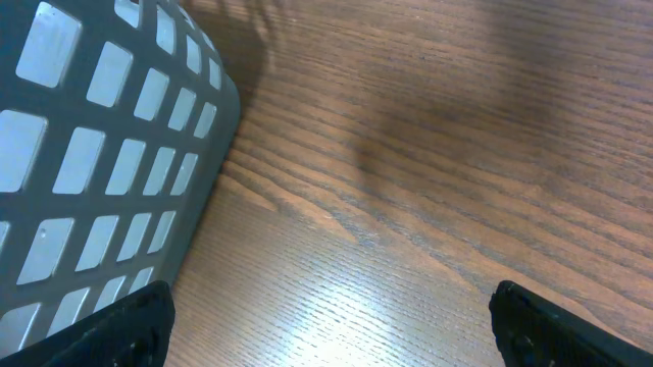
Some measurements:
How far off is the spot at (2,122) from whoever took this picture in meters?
~0.089 m
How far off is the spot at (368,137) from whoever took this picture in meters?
~0.215 m
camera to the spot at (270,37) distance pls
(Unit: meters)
~0.238 m
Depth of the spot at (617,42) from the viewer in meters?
~0.188 m
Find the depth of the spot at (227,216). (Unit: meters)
~0.233 m
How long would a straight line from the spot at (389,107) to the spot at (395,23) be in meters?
~0.057 m
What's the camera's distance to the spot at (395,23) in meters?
~0.218 m
